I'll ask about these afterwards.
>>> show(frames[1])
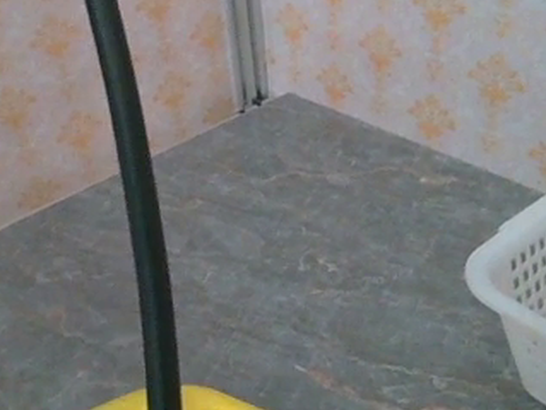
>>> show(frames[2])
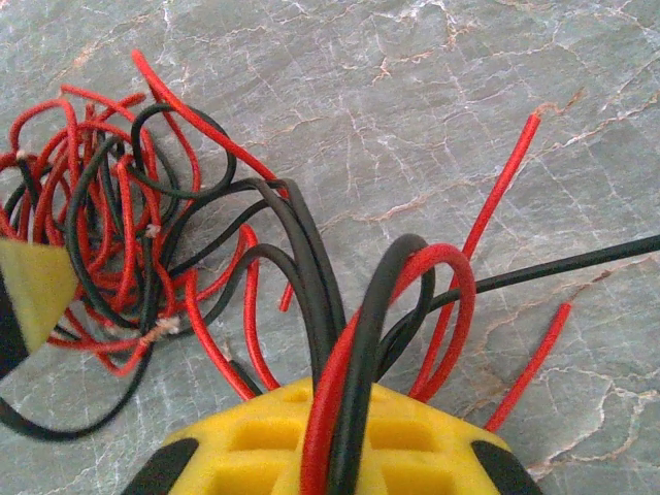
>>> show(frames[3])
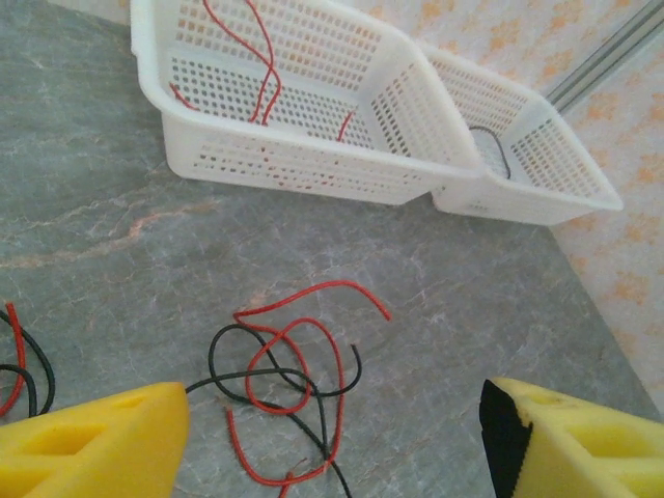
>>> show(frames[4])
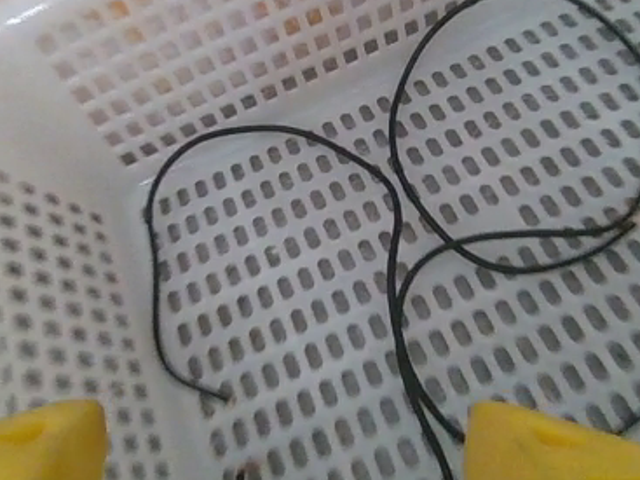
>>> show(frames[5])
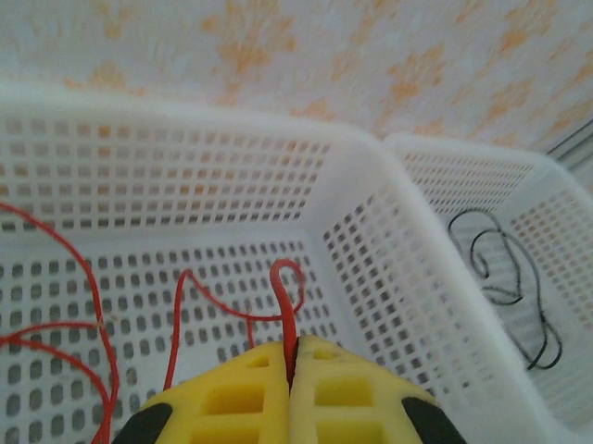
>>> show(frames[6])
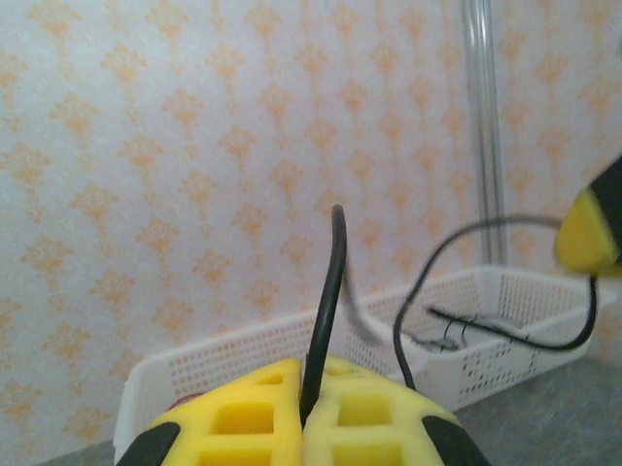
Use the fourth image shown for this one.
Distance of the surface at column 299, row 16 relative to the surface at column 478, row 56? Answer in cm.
Around 8.7 cm, point to point.
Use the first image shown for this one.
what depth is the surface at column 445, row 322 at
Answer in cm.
Looks like 54.6 cm.
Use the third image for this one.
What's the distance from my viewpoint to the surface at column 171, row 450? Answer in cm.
It's 8.7 cm away.
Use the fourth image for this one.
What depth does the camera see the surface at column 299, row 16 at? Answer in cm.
Roughly 29.3 cm from the viewpoint.
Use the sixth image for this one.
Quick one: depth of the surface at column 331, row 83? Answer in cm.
64.8 cm or so.
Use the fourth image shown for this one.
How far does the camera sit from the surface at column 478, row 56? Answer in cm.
It's roughly 31.6 cm from the lens.
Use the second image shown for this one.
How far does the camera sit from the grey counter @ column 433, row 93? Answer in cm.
Maybe 16.9 cm.
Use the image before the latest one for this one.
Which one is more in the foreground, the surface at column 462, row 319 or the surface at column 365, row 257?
That's the surface at column 462, row 319.
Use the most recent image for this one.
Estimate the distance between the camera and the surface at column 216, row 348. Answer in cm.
I'd say 59.5 cm.
